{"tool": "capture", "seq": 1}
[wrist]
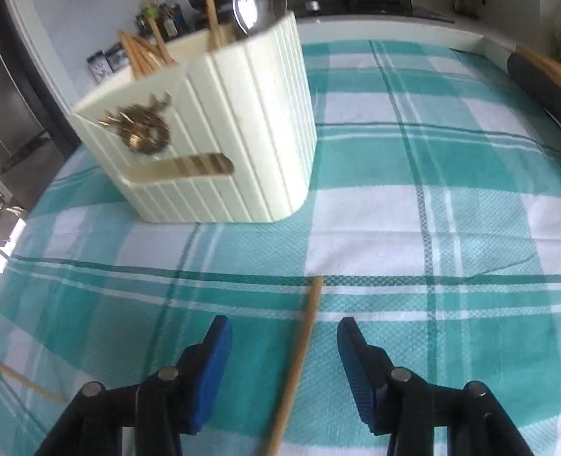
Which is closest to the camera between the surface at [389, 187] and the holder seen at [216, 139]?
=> holder seen at [216, 139]
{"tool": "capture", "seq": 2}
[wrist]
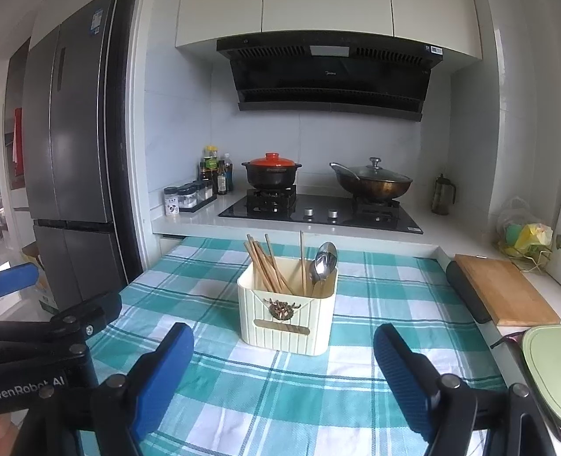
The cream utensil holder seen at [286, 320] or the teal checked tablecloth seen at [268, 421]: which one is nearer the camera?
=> teal checked tablecloth
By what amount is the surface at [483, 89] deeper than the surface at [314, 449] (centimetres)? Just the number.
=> 47.7
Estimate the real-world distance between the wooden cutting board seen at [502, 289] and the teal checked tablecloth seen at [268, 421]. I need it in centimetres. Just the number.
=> 58.6
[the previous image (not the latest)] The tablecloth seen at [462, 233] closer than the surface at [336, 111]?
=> yes
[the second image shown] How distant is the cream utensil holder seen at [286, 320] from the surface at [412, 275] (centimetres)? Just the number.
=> 46.2
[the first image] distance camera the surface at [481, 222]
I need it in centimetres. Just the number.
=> 15.7
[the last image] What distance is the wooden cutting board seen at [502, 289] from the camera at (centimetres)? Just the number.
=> 46.9
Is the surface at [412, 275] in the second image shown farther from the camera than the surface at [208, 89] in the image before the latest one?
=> yes
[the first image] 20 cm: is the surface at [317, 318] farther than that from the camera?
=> no
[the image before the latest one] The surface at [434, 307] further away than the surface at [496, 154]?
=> no
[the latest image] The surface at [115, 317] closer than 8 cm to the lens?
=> no
